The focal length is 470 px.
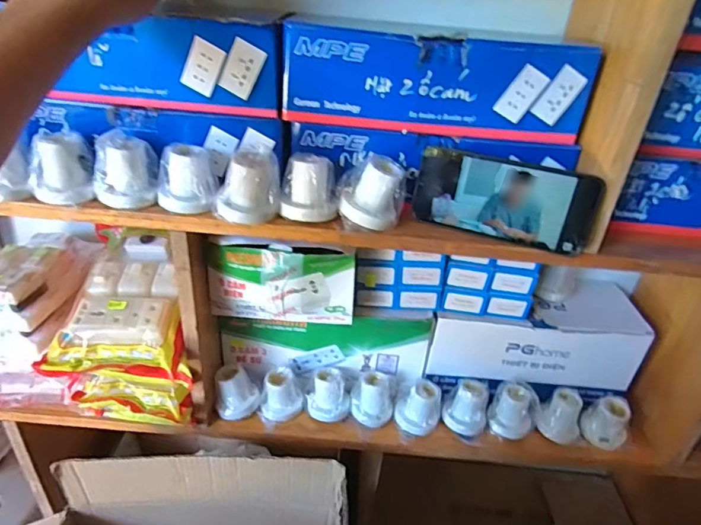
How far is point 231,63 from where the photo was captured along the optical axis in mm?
428

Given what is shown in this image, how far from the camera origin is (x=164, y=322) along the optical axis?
52.6 centimetres

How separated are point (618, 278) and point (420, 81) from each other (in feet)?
1.598

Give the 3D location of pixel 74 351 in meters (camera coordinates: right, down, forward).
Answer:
(-0.303, 0.098, 0.511)

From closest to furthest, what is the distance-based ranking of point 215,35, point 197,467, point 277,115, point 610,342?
point 215,35
point 277,115
point 197,467
point 610,342

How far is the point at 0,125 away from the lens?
0.256 metres

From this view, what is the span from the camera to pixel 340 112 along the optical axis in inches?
17.87

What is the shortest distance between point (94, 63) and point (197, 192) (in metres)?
0.148

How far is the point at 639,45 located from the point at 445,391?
1.479ft

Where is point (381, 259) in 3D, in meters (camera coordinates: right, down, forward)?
(0.037, -0.003, 0.561)

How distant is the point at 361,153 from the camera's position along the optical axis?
0.469 meters

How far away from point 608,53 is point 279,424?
1.823 feet

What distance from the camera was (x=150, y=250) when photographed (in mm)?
605

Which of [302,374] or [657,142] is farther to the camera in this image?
[302,374]

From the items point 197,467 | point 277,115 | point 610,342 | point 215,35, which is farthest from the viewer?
point 610,342

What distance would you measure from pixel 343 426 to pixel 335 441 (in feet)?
0.073

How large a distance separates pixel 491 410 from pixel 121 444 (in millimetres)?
643

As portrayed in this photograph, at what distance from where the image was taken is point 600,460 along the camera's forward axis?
597mm

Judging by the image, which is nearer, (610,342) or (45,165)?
(45,165)

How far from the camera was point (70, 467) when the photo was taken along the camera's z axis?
0.513m

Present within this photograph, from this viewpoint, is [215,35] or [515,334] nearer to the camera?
[215,35]

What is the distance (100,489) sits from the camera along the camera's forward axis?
54.1 centimetres

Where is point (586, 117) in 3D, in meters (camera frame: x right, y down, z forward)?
(0.234, -0.144, 0.461)
